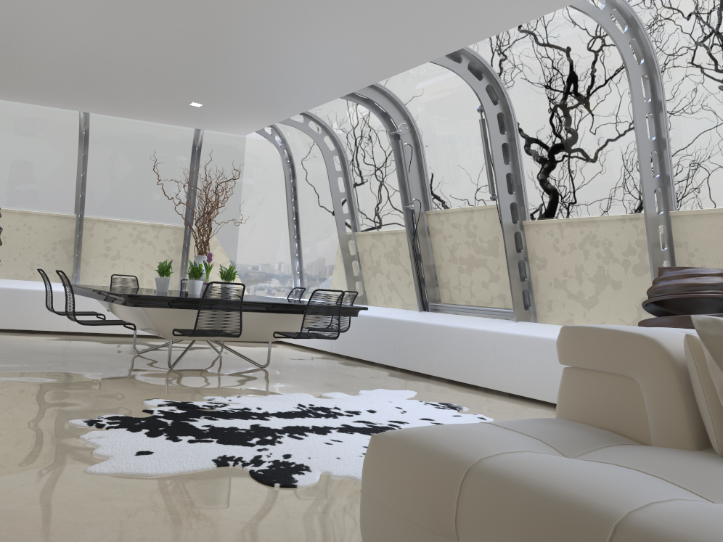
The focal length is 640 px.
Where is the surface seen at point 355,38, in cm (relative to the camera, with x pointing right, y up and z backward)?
(-5, 183, -507)

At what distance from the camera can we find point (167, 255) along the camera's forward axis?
9.92 m

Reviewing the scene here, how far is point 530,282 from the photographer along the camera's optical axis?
6.56m

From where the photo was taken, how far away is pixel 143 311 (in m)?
5.92

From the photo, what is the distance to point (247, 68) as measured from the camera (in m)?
5.95

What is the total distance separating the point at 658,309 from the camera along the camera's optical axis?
4.53 metres

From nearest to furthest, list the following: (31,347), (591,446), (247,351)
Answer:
(591,446) < (31,347) < (247,351)

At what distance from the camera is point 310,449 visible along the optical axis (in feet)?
11.9

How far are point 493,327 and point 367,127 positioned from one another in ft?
10.5

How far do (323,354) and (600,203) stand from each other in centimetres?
460

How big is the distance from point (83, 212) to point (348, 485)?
7762 mm

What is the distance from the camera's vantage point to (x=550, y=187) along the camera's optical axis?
6.14 meters

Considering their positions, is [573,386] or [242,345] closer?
[573,386]

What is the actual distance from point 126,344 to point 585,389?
724 centimetres

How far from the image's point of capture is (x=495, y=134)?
20.5ft

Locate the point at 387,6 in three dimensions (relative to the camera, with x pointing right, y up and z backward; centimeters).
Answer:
(18, 184, -445)

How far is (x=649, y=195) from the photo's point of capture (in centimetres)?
507

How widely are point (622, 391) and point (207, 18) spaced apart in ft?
13.3

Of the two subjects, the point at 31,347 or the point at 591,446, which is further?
the point at 31,347

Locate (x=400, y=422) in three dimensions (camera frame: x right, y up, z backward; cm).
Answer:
(27, -107, -456)

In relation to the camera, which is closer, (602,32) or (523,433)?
(523,433)

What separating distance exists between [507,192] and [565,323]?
1.41 meters

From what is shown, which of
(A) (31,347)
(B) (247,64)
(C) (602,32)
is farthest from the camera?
(A) (31,347)
